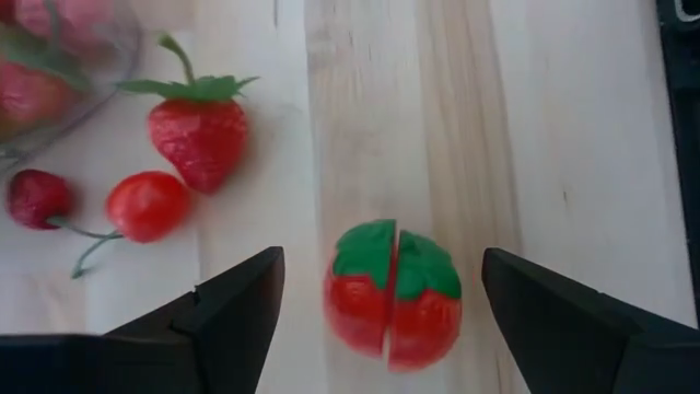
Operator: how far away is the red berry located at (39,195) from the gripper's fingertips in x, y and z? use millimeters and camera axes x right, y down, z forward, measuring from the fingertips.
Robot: (-120, -21, 13)
